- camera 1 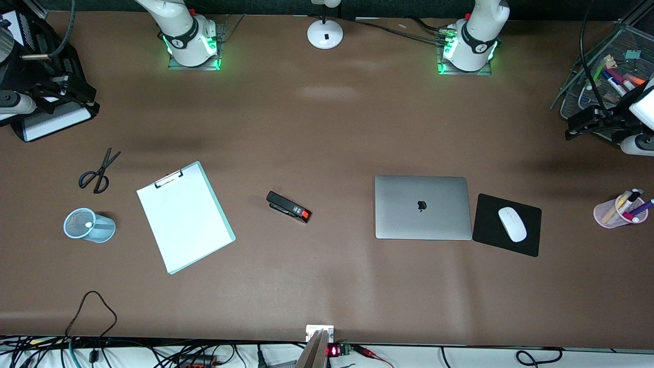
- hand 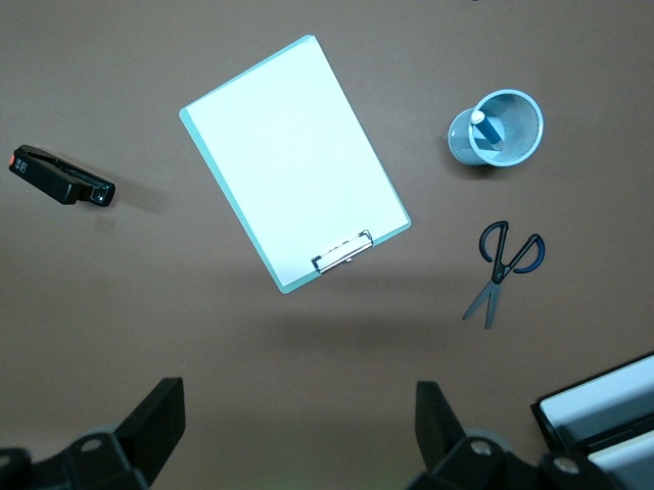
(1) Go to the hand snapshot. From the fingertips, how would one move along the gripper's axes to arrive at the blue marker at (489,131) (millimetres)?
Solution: 215 millimetres right, 164 millimetres up, 349 millimetres forward.
